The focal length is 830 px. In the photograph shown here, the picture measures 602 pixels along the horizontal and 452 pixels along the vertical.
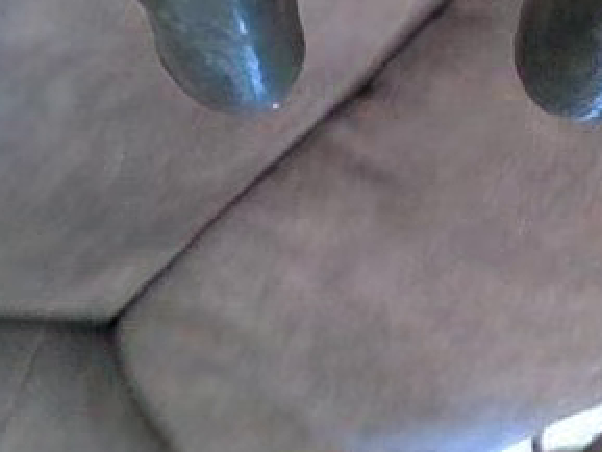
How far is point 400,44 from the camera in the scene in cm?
41.7

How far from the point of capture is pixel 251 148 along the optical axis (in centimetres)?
46.0

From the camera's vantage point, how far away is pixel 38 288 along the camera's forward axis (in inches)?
21.54

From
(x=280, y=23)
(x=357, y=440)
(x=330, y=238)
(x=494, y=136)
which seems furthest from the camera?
(x=357, y=440)

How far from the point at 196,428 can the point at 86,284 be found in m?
0.123

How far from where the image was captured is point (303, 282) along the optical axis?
48.0 centimetres

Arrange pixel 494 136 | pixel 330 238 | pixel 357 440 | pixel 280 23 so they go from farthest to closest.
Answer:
1. pixel 357 440
2. pixel 330 238
3. pixel 494 136
4. pixel 280 23

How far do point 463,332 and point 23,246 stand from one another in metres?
0.255

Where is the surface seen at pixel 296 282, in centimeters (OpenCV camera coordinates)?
(-0.1, 3.2, 48.4)

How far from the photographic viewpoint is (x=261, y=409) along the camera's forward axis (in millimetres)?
549

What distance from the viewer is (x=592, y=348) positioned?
1.435ft

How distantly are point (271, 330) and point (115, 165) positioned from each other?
14.0 cm

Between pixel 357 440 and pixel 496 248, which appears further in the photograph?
pixel 357 440

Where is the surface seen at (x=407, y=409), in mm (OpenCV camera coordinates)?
(65, 109, 504)

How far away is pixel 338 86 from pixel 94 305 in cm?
25.6

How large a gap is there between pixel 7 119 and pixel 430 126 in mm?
200

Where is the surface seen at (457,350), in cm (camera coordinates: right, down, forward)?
(8.6, 6.8, 45.5)

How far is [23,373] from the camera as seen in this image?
564 mm

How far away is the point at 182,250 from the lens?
1.803 ft

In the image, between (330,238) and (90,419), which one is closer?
(330,238)

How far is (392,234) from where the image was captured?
431 mm

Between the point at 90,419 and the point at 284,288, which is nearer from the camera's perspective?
the point at 284,288
